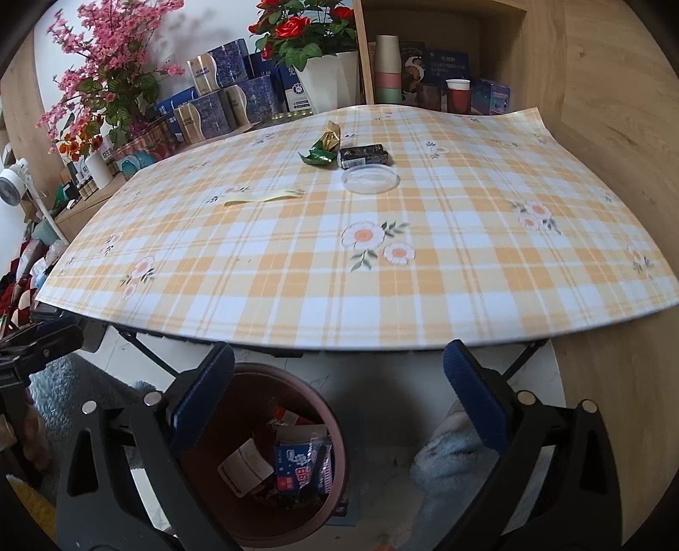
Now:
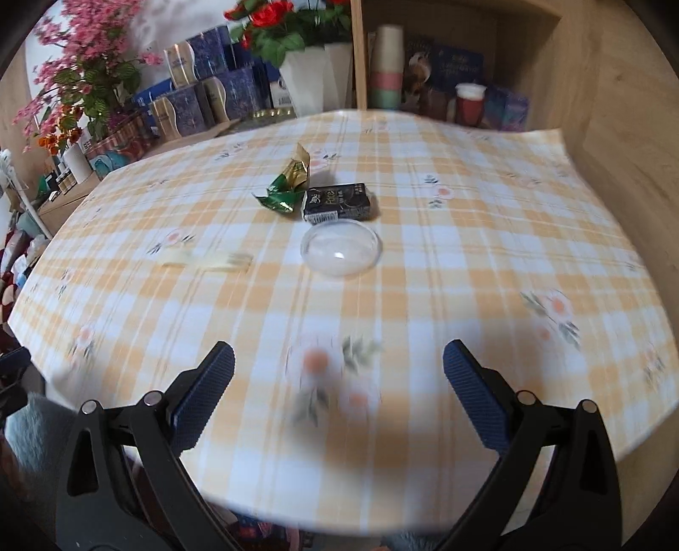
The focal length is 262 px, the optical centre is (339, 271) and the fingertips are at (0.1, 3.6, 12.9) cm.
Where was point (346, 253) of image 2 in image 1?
[375, 181]
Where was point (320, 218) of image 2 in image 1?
[353, 163]
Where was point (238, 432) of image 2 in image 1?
[306, 286]
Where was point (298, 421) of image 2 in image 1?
[356, 269]
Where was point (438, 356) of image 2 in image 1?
[450, 228]
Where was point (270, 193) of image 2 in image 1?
[312, 151]
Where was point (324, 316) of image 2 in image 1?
[365, 212]
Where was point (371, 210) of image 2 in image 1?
[389, 161]
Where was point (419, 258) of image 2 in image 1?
[427, 183]
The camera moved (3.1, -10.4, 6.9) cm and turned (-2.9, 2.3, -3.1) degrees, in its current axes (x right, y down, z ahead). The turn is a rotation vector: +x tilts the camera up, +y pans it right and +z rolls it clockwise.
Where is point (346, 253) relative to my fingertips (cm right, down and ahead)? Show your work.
Same point in image 1: (375, 181)
Lens distortion: small
Without the rotation = (375, 181) rotated by (2.9, -2.3, 3.1) degrees = (370, 168)
Disparity in y = 168 − 253 = -85 px
Pixels from centre = 168 − 271 = -103 px
Depth = (focal length × move down − pixels from centre × move ahead) ÷ disparity = (262 × (-10.4) − (-103) × 6.9) ÷ (-85) = (-2724.8 − (-710.7)) ÷ (-85) = -2014.1 ÷ (-85) = 23.7 cm
Right of the camera = (x − centre x) × depth ÷ focal length = (346 − 339) × 23.7 ÷ 262 = 0.6 cm
Down from the camera = (y − centre y) × depth ÷ focal length = (253 − 271) × 23.7 ÷ 262 = -1.6 cm
From the fingertips = (right, down, depth) − fingertips = (0.6, -1.6, 23.7) − (0.1, 3.6, 12.9) = (0.5, -5.2, 10.8) cm
Would closing now pinch that exact spot? no
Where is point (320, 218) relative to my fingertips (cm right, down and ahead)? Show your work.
Same point in image 1: (353, 163)
Lens distortion: too large to triangulate
Estimated depth ≈ 24.2 cm
Right of the camera = (x − centre x) × depth ÷ focal length = (320 − 339) × 24.2 ÷ 262 = -1.8 cm
Down from the camera = (y − centre y) × depth ÷ focal length = (218 − 271) × 24.2 ÷ 262 = -4.9 cm
From the fingertips = (right, down, depth) − fingertips = (-1.8, -4.9, 24.2) − (0.1, 3.6, 12.9) = (-1.9, -8.5, 11.3) cm
Would closing now pinch that exact spot? no
